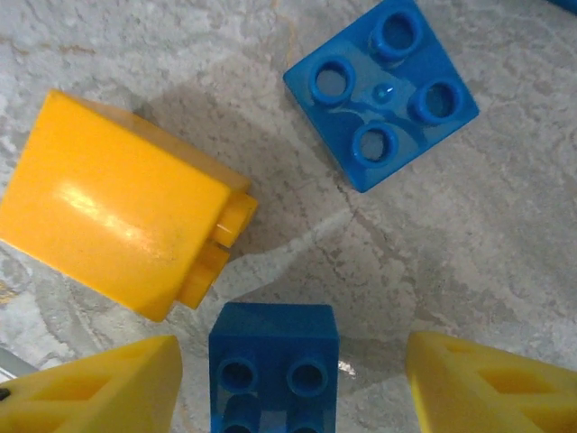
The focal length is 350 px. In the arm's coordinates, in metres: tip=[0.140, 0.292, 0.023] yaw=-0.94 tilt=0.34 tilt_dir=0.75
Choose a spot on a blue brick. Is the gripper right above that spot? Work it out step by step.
Blue brick: at (272, 356)
Spot straight below the gripper: (293, 350)
Error right in the picture ≈ -0.004 m
Error up in the picture ≈ 0.003 m
Picture right, in the arm's axes = (cos(yaw), sin(yaw)) = (cos(-0.94), sin(-0.94)) = (0.590, -0.808)
Picture up, in the arm's axes = (-sin(yaw), cos(yaw)) = (0.808, 0.590)
Move = error right * picture right + error up * picture up = -0.004 * (0.590, -0.808) + 0.003 * (0.808, 0.590) = (0.000, 0.005) m
Goal = tip + move = (0.140, 0.292) + (0.000, 0.005) = (0.140, 0.297) m
Distance to move = sqrt(0.000^2 + 0.005^2) = 0.005 m
Lined up (within 0.02 m)? 0.005 < 0.02, so yes
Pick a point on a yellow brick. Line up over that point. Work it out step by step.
Yellow brick: at (122, 230)
Spot straight below the gripper: (293, 350)
Error right in the picture ≈ -0.031 m
Error up in the picture ≈ 0.036 m
Picture right, in the arm's axes = (cos(yaw), sin(yaw)) = (cos(-0.94), sin(-0.94)) = (0.590, -0.808)
Picture up, in the arm's axes = (-sin(yaw), cos(yaw)) = (0.808, 0.590)
Move = error right * picture right + error up * picture up = -0.031 * (0.590, -0.808) + 0.036 * (0.808, 0.590) = (0.011, 0.046) m
Goal = tip + move = (0.140, 0.292) + (0.011, 0.046) = (0.151, 0.338) m
Distance to move = sqrt(0.011^2 + 0.046^2) = 0.047 m
Lined up already (within 0.02 m)? 0.047 >= 0.02, so no
